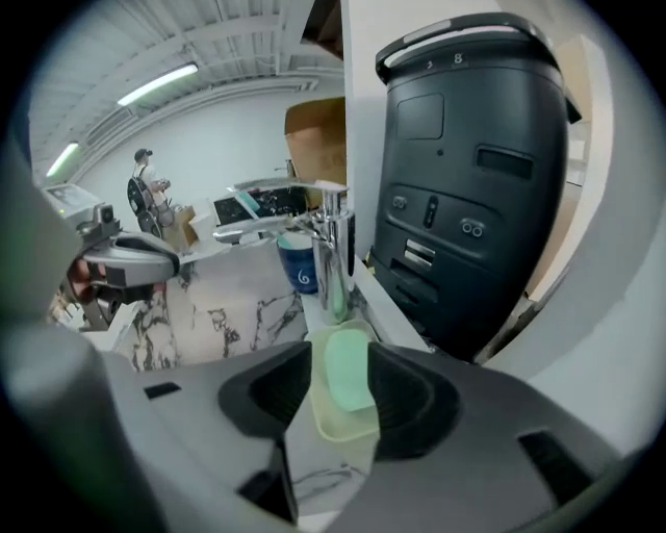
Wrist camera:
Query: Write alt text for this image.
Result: Fisheye view from a gripper holding its jaws around a pale green bar in a dish, beside a chrome faucet in a workshop-like room.
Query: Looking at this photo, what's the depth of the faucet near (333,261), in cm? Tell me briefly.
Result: Roughly 15.3 centimeters from the viewpoint.
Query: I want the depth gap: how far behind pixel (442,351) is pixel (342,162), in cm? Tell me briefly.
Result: 40.0 centimeters behind.
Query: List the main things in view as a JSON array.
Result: ["gripper jaws", "pale green bar", "light green dish", "faucet", "blue cup", "marble-patterned surface", "large dark machine body", "cardboard box", "robotic gripper at left", "ceiling lights"]
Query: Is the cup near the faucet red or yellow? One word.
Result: Blue
